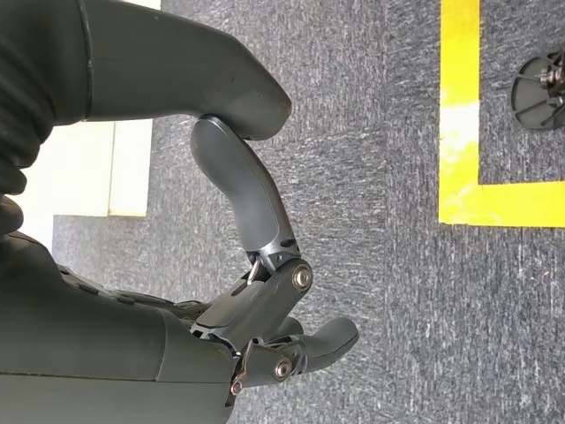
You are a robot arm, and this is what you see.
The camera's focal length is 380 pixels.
Prompt: Camera-to-point at [346, 113] range?
Response: 2.7 ft.

Prompt: Need depth of the point at [440, 394] from the camera.
Response: 2.1 ft.

Prompt: what is distance of the point at [131, 193] to the camera
Response: 4.9 ft.

Prompt: What distance is there between the point at [88, 252] and the point at [346, 113]?
Response: 5.5 ft.

Prompt: Please identify which of the point at [501, 284] and the point at [41, 183] is nearest the camera.
Response: The point at [501, 284].

Prompt: The point at [88, 252] — depth?
Response: 6.4 ft.

Prompt: Roughly how far is the point at [189, 248] from the point at [131, 193] in the actual scene?
Response: 1.4 ft.

